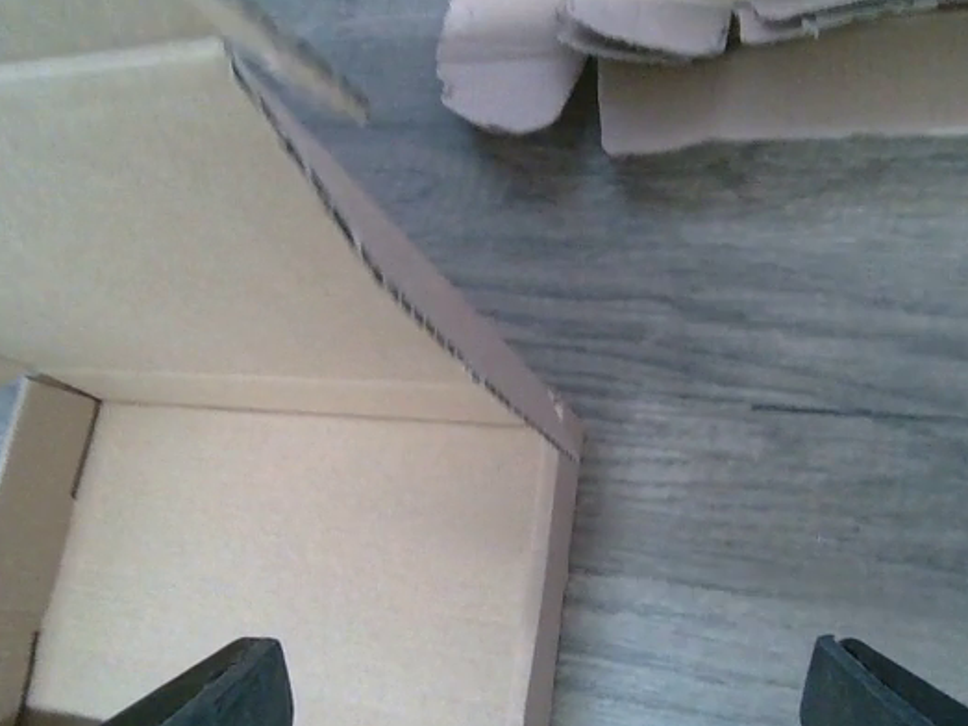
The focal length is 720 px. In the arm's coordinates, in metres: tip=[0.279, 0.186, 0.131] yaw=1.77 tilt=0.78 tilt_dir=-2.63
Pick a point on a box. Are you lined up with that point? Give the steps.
Box: pixel (273, 438)
Where the gripper would land if lowered straight down: (667, 660)
Gap right in the image ≈ -0.136 m
Gap up in the image ≈ 0.074 m
Image right, in the arm's axes = (cos(yaw), sin(yaw)) = (cos(1.77), sin(1.77)) = (-0.198, 0.980)
Image up, in the arm's axes = (-sin(yaw), cos(yaw)) = (-0.980, -0.198)
Move = gap right × image right + gap up × image up = -0.136 × (-0.198, 0.980) + 0.074 × (-0.980, -0.198) = (-0.046, -0.148) m
Goal = tip + move = (0.279, 0.186) + (-0.046, -0.148) = (0.233, 0.038) m
Distance to move = √((-0.046)² + (-0.148)²) = 0.155 m
Lined up (within 0.02 m)? 0.155 ≥ 0.02, so no
